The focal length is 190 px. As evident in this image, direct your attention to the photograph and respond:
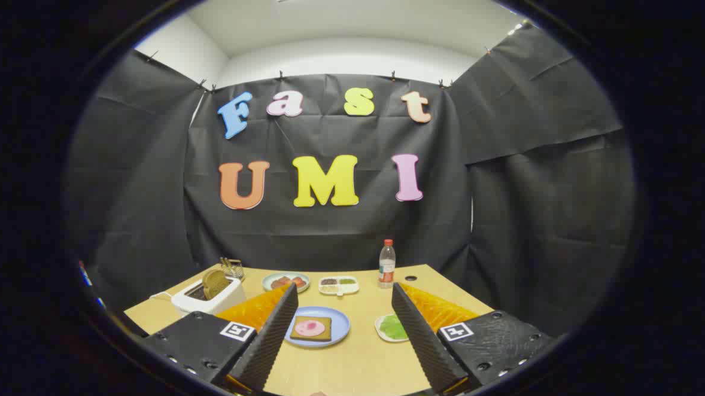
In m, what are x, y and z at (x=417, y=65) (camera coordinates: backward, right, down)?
(-1.116, 0.522, -1.231)

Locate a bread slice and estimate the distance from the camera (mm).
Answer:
(325, 335), 351 mm

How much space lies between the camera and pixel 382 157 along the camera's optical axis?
107.4 cm

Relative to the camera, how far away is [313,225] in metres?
1.007

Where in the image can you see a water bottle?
(386, 264)

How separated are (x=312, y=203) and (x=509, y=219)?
1.076 m

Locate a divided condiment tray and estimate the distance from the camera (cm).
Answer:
[339,286], 68.7 cm

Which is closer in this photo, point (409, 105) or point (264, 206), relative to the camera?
point (264, 206)

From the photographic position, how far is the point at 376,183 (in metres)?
1.061

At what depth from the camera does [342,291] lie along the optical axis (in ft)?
2.123

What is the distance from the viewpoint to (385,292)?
25.27 inches

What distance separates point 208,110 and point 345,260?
59.73 inches

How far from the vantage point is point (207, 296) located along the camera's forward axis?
0.290 meters

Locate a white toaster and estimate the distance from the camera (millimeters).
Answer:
[207,298], 287 millimeters

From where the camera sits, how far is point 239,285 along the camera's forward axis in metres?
0.386

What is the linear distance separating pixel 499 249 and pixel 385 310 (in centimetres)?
74.9

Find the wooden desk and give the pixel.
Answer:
[353,364]

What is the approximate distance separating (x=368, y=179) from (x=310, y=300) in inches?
29.76

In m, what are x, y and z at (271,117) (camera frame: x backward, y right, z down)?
(-1.020, -0.501, -0.574)

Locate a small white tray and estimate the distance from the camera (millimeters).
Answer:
(382, 334), 371 millimeters

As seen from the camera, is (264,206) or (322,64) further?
(322,64)

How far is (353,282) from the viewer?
0.720 m
